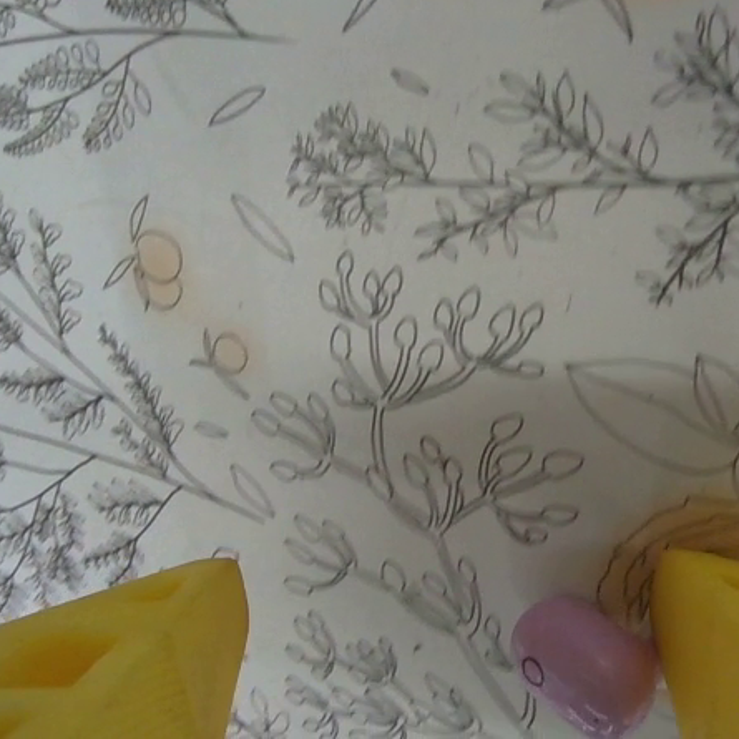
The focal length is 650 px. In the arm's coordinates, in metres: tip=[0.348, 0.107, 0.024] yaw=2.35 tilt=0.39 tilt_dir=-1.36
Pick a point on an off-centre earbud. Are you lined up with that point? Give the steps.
Off-centre earbud: pixel (583, 683)
Where the gripper would land: (474, 541)
Error right in the picture ≈ 0.020 m
Error up in the picture ≈ -0.014 m
Picture right, in the arm's axes = (cos(yaw), sin(yaw)) = (cos(2.35), sin(2.35)) = (-0.703, 0.711)
Picture up, in the arm's axes = (-sin(yaw), cos(yaw)) = (-0.711, -0.703)
Move = error right · picture right + error up · picture up = 0.020 · (-0.703, 0.711) + (-0.014) · (-0.711, -0.703) = (-0.004, 0.024) m
Target = tip + move = (0.348, 0.107) + (-0.004, 0.024) = (0.344, 0.131) m
Distance to move = √((-0.004)² + 0.024²) = 0.024 m
Lined up (within 0.02 m)? 0.024 ≥ 0.02, so no
